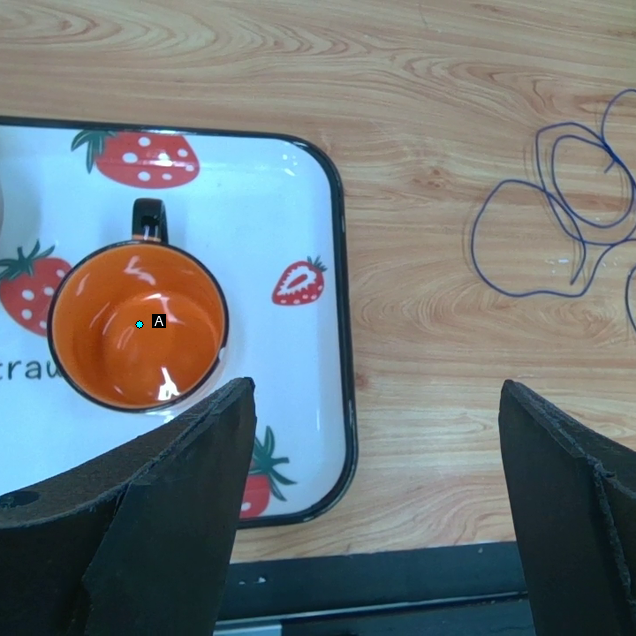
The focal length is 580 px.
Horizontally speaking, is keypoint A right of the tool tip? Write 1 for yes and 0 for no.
0
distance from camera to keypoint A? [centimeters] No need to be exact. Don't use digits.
Thirty-six centimetres.
